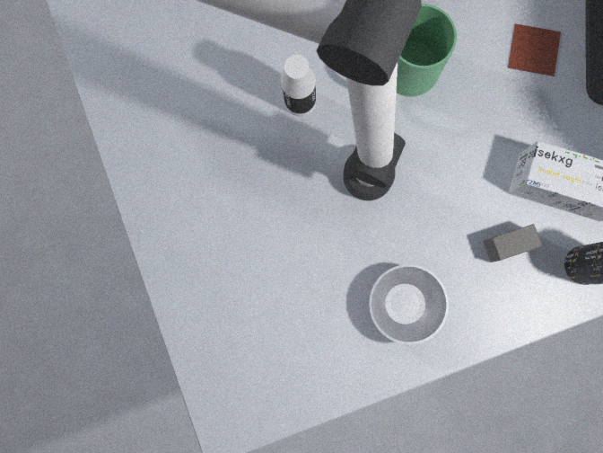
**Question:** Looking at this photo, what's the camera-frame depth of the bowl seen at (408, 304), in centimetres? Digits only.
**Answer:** 84.7

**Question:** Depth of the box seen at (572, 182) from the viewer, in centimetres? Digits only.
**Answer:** 78.5

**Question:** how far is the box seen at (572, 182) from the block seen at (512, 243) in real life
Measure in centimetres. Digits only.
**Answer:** 10.6

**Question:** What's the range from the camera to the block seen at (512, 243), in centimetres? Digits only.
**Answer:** 80.9

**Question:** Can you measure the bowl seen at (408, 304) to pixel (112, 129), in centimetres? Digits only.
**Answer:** 47.8

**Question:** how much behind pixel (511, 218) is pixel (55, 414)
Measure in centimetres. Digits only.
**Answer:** 63.9

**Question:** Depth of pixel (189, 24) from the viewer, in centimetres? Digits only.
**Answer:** 90.4

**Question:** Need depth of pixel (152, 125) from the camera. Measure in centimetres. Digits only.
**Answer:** 89.0

